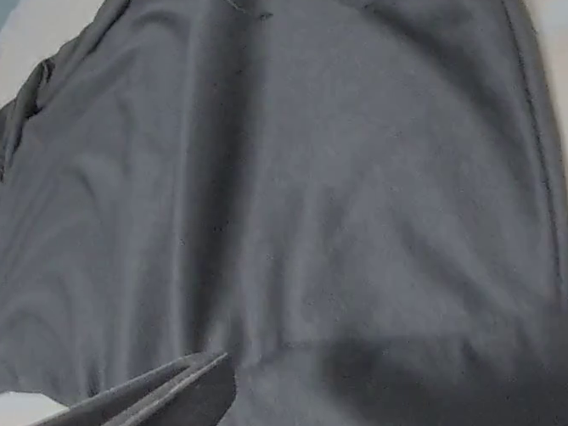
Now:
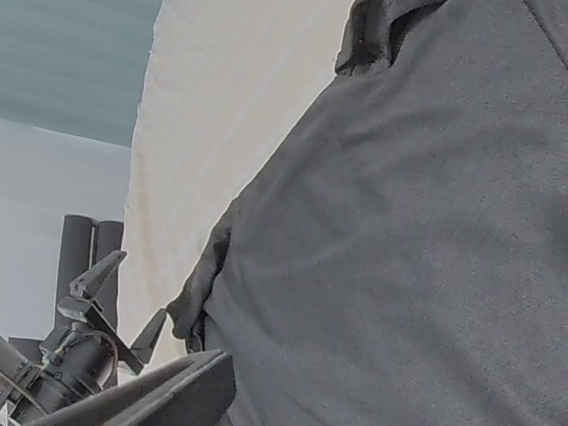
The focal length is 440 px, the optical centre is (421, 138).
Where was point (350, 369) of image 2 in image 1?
[78, 142]
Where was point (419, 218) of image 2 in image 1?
[157, 27]
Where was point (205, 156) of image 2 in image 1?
[51, 33]
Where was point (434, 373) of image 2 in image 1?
[123, 123]
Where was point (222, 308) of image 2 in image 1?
[16, 137]
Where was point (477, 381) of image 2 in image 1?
[143, 119]
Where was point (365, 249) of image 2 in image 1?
[121, 56]
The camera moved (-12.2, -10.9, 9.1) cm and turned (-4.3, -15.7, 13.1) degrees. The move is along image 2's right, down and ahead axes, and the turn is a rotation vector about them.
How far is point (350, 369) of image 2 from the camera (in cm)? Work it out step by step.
Match in image 1: (78, 142)
Lens distortion: too large to triangulate
Depth by eye ≈ 24.0 cm
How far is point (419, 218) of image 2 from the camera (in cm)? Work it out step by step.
Match in image 1: (157, 27)
Lens distortion: too large to triangulate
Depth by eye ≈ 22.9 cm
